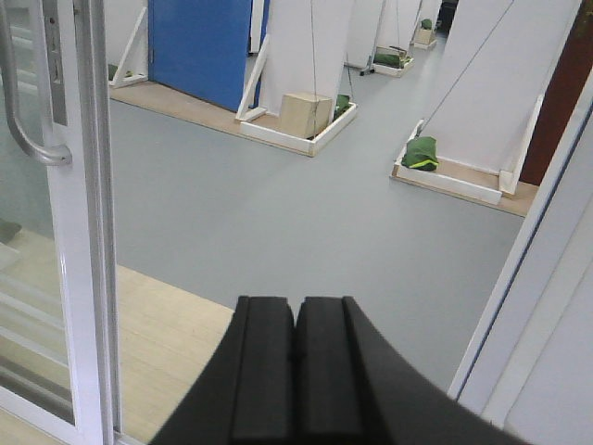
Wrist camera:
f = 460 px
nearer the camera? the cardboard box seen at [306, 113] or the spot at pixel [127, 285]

The nearer one is the spot at pixel [127, 285].

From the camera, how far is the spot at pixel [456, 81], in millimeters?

Roughly 2913 mm from the viewpoint.

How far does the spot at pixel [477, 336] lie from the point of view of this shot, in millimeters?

About 555 mm from the camera.

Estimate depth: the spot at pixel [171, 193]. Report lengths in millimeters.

It's roughly 2201 mm from the lens.

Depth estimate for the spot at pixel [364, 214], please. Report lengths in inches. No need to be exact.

About 90 in from the camera.

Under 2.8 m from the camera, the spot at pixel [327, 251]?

Yes

